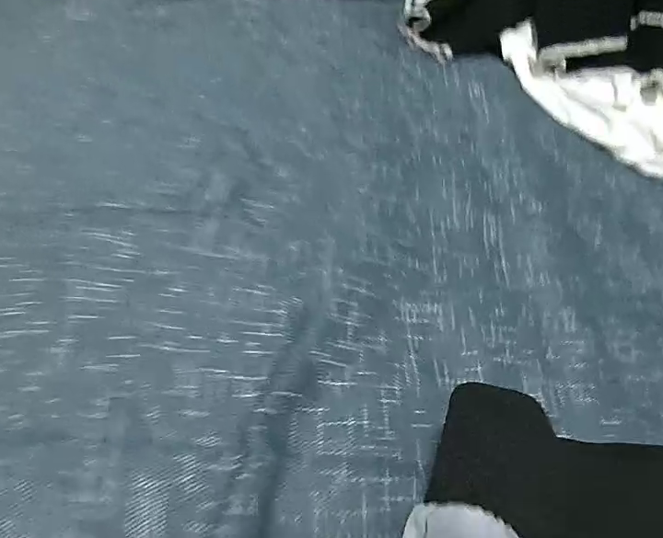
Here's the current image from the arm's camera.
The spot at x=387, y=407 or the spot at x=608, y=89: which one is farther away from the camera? The spot at x=608, y=89.
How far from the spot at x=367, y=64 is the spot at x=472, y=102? 7.6 cm.
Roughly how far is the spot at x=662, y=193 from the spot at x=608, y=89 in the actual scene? 9.6 cm.
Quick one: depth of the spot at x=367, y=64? 37.9 cm.
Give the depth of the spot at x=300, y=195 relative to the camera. 26.9 cm.
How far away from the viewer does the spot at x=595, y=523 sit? 14.9 cm.
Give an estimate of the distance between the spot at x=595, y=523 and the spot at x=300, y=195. 19.1 cm.
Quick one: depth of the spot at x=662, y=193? 35.2 cm.
